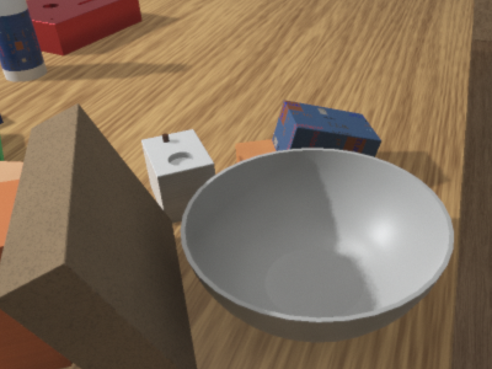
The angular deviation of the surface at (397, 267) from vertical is 46 deg.
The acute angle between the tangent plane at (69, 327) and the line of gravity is 0 deg.
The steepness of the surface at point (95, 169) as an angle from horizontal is 68 deg.
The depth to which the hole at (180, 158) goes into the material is 0.6 centimetres.
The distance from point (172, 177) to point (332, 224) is 13.8 centimetres.
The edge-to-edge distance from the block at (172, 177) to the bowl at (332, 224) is 3.6 centimetres.
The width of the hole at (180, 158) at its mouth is 2.2 centimetres.
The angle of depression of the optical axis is 35 deg.
